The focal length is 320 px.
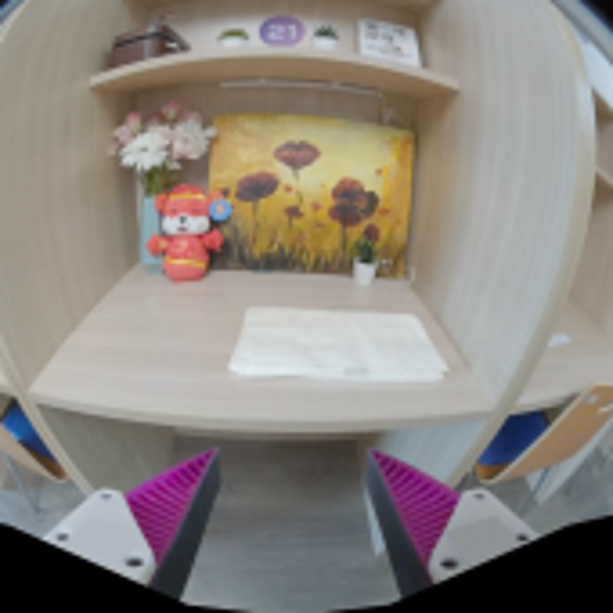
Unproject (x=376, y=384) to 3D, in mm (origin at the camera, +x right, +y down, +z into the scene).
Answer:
(104, 111, 444)

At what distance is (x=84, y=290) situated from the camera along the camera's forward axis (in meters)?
0.539

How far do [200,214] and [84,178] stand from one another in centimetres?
28.1

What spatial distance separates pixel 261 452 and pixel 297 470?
0.166 meters

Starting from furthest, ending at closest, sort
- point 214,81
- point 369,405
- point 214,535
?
1. point 214,535
2. point 214,81
3. point 369,405

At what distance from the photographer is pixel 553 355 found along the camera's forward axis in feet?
1.812

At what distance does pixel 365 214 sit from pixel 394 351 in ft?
1.258

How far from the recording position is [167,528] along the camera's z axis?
7.5 cm

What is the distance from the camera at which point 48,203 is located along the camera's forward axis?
38.2cm

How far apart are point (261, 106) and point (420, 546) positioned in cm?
84.3

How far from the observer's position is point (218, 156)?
26.57 inches

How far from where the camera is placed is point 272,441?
1.211 metres

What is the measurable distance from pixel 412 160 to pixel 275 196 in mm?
354

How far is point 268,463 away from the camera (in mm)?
1115

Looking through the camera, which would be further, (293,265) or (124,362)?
(293,265)

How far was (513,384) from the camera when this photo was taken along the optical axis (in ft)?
1.256

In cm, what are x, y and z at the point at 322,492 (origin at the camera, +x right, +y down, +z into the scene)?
(6.8, 68.2, 102.3)

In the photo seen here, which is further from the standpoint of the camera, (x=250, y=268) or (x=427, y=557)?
(x=250, y=268)

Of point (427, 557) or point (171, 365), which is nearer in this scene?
point (427, 557)

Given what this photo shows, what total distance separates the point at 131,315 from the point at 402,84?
749 mm

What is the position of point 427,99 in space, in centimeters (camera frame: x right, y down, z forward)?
(29.4, -50.1, 58.8)

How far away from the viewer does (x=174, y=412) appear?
1.199ft

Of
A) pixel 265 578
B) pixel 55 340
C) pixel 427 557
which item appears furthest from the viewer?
pixel 265 578
